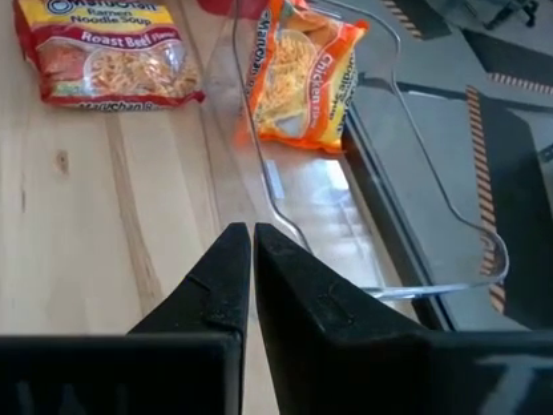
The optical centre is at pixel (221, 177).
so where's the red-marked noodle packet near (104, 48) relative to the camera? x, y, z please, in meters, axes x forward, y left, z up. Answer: [0.341, 0.089, 0.098]
